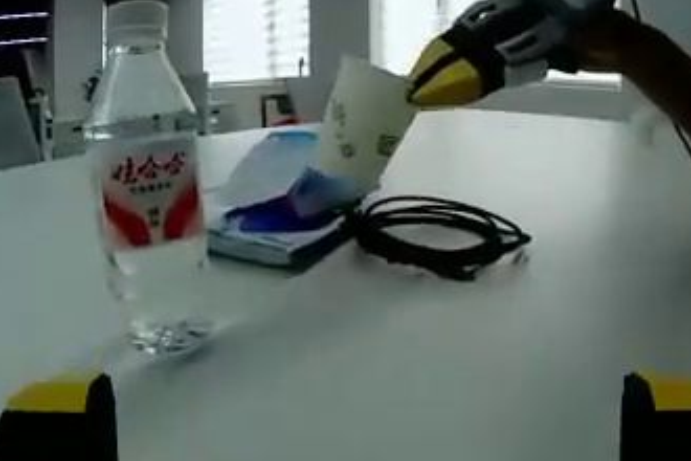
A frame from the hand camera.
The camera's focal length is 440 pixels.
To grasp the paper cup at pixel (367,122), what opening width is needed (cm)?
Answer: 5.4 cm.
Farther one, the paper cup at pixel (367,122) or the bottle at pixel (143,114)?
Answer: The paper cup.
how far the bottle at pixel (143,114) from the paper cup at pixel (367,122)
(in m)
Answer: 0.160 m.
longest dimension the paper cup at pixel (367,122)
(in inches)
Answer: 3.1 in.
